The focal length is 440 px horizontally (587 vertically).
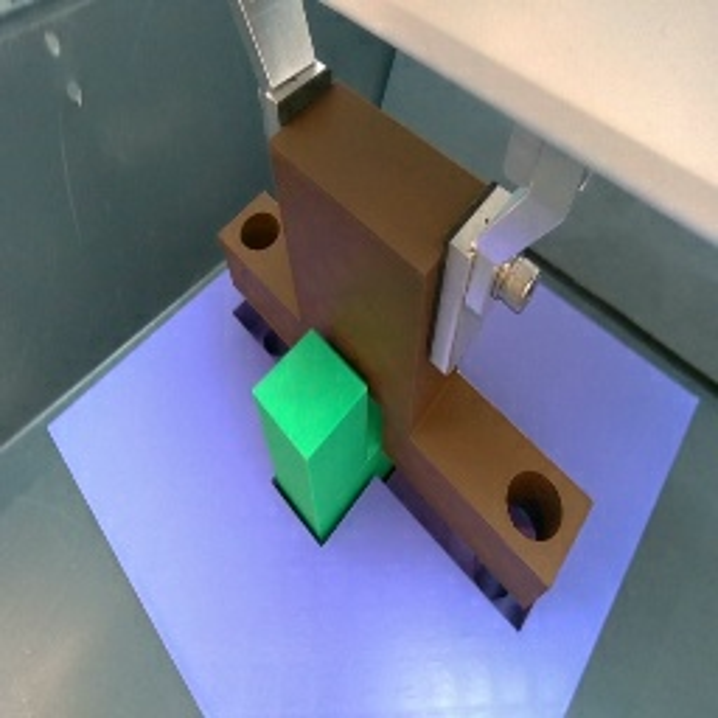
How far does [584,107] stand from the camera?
0.06m

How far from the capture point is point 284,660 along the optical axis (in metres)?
0.17

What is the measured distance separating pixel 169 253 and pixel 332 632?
23.2cm

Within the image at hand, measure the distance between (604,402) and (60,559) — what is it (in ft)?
0.96

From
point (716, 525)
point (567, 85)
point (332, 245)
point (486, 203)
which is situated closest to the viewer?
point (567, 85)

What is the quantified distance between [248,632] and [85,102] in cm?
23.8

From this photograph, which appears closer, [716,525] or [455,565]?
[455,565]

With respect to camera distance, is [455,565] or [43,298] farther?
[43,298]

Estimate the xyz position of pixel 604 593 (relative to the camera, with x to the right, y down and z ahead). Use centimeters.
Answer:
(10.3, 7.1, 17.5)

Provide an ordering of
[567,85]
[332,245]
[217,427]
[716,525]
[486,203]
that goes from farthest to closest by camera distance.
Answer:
[716,525], [217,427], [332,245], [486,203], [567,85]

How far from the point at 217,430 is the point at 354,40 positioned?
270 millimetres

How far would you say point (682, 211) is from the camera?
0.06 meters

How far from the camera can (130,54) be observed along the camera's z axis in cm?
26.0

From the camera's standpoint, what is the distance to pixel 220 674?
0.539 feet

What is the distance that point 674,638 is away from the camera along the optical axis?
218 mm

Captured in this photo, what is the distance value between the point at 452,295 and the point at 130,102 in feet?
0.81

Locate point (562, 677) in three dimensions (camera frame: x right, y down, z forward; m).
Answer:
(0.079, 0.089, 0.162)

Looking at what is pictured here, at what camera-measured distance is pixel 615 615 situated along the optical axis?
223 mm

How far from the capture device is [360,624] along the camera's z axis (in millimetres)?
172

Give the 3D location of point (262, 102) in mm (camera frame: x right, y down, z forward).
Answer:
(-28, -60, 136)

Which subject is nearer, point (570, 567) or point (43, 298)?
point (570, 567)

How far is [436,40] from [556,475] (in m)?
0.12

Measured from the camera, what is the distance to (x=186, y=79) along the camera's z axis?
0.29 metres
